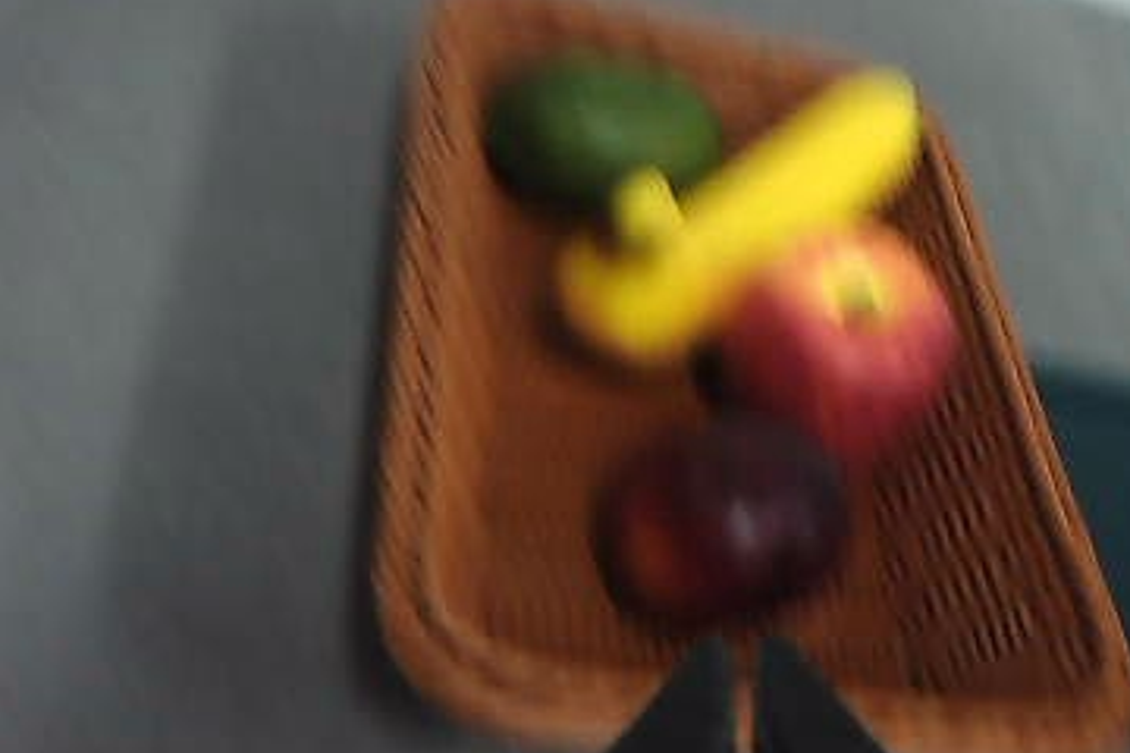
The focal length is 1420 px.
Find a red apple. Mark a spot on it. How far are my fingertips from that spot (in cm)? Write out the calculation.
Where the fingertips would meet: at (756, 681), depth ≈ 12.3 cm
Red apple: at (842, 337), depth ≈ 40.9 cm
Ahead = object depth − fingertip depth = 40.9 − 12.3 = 28.6 cm
Right of the fingertips ≈ 2.7 cm
Down from the fingertips ≈ -3.0 cm
Total distance = √(ahead² + right² + down²) = √(28.6² + 2.7² + (-3.0)²) = 28.9 cm
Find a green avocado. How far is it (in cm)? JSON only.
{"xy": [585, 117], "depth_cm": 46.6}
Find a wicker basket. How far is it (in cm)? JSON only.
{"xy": [968, 635], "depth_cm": 40.9}
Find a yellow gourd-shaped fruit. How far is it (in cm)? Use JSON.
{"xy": [648, 290], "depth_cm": 39.8}
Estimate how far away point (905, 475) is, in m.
0.45
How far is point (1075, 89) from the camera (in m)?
0.74
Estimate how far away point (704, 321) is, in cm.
43.6
